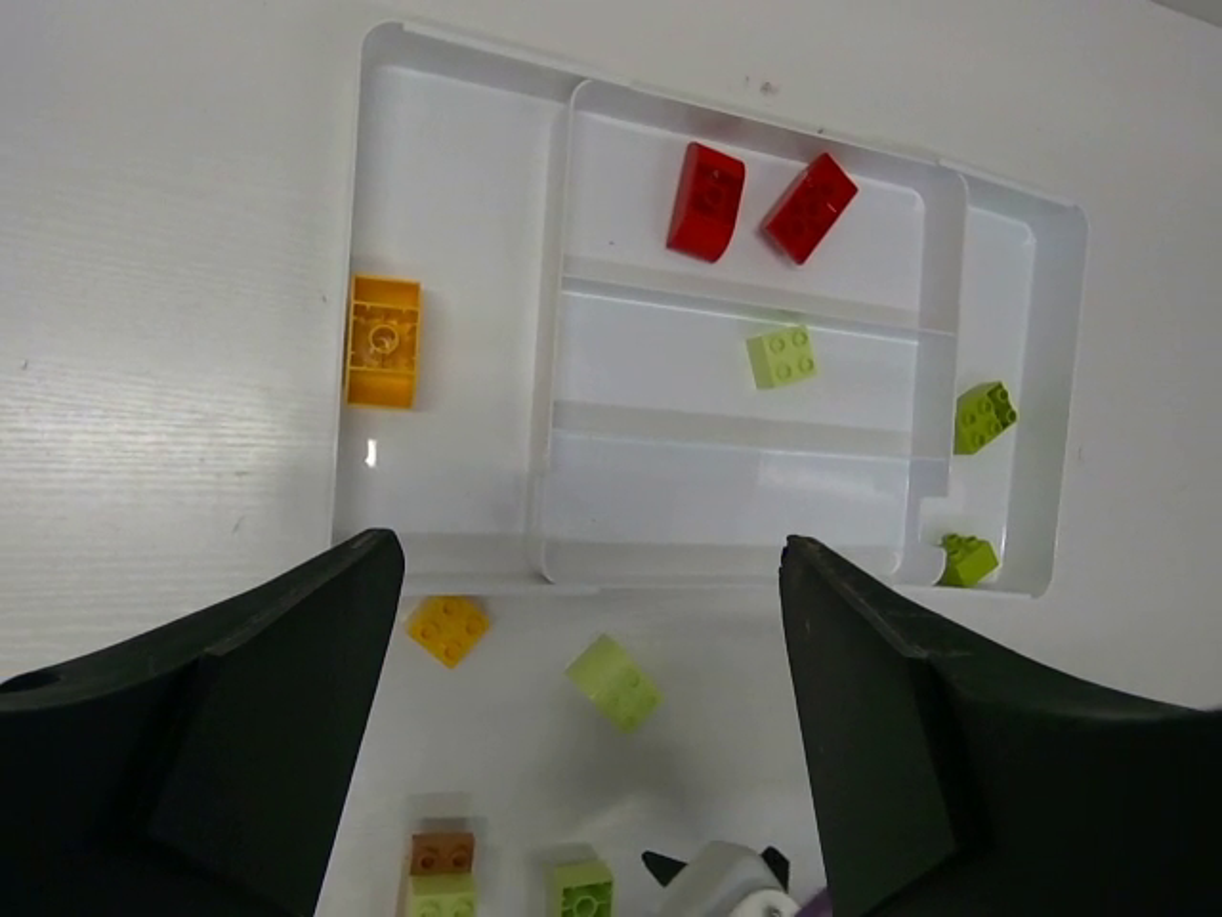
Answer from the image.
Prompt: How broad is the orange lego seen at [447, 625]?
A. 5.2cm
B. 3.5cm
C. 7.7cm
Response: B

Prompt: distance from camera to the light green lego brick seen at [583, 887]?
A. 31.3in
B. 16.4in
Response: B

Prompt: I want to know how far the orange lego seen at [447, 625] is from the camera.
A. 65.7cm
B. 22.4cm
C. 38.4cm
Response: C

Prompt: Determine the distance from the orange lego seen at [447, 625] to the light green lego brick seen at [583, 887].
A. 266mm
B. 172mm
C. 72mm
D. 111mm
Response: B

